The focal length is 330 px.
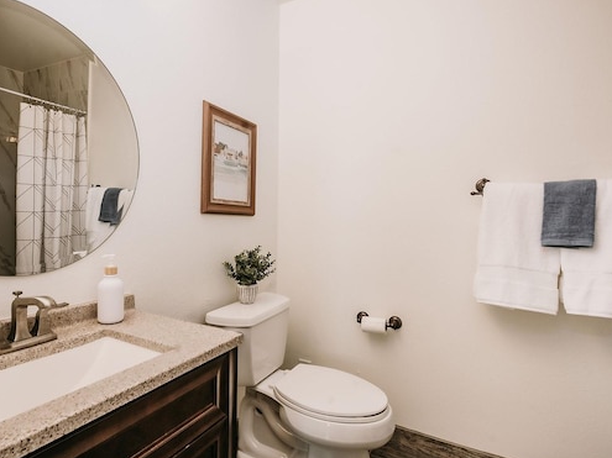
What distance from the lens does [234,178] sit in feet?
5.21

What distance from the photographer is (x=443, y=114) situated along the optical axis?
1.64 meters

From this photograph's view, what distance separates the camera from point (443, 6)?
1628mm

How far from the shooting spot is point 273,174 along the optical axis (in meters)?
1.96

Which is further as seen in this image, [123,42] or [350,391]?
[350,391]

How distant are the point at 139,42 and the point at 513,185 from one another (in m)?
1.58

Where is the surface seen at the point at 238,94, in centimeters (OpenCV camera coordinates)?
(-35, -68, 162)

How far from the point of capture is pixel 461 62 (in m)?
1.61

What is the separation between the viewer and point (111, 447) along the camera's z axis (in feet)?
1.87

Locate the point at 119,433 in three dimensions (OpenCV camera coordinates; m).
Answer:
(-0.35, 0.38, 0.58)

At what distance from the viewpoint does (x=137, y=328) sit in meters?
0.91

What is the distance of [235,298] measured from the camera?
165 cm

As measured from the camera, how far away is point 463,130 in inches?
63.4

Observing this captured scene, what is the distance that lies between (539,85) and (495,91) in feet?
0.52

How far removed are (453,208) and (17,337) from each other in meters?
1.68

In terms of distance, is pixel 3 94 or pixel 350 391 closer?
pixel 3 94

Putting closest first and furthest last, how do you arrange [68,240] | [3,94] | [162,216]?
[3,94]
[68,240]
[162,216]

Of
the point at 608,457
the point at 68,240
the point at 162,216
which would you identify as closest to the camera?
the point at 68,240

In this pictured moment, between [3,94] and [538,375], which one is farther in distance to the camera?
[538,375]

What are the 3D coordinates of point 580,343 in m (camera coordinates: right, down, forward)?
(1.10, 0.46, 1.47)

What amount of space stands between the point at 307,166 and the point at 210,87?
71 centimetres

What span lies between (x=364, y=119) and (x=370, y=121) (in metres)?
0.04

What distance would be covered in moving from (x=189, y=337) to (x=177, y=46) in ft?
3.70
